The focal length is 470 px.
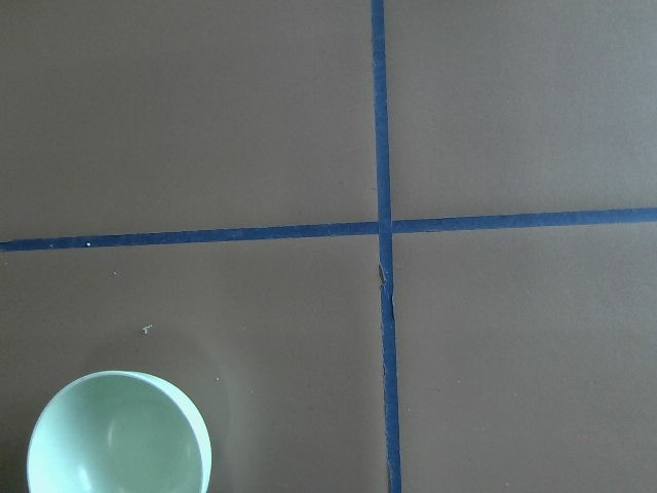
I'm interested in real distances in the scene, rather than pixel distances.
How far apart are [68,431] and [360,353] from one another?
0.229 meters

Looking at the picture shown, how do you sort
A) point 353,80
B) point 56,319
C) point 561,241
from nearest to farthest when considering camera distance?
1. point 561,241
2. point 353,80
3. point 56,319

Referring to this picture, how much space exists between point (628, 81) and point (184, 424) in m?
0.426

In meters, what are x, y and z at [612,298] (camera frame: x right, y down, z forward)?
(0.204, 0.039, 0.343)

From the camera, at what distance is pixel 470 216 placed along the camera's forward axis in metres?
0.360

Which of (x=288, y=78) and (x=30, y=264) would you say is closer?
(x=288, y=78)

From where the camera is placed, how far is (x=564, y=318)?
0.347 metres

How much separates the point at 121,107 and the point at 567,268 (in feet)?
1.257

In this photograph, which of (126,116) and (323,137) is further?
(126,116)

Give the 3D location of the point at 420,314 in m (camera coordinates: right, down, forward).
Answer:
(0.069, 0.053, 0.362)

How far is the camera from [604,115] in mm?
350

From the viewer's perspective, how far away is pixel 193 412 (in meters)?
0.346

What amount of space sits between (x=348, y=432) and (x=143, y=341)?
0.603 feet

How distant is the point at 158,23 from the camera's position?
0.407m

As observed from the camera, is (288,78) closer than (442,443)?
No

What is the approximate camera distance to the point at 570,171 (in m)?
0.352

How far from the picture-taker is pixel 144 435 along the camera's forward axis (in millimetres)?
380

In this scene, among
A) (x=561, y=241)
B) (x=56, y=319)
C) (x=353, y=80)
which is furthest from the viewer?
(x=56, y=319)

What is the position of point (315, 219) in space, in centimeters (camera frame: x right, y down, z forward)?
(-1.1, -2.0, 37.8)

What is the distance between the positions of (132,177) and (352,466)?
11.64 inches

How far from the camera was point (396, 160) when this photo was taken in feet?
1.217

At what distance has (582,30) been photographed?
35.6 cm

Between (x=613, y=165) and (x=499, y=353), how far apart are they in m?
0.161
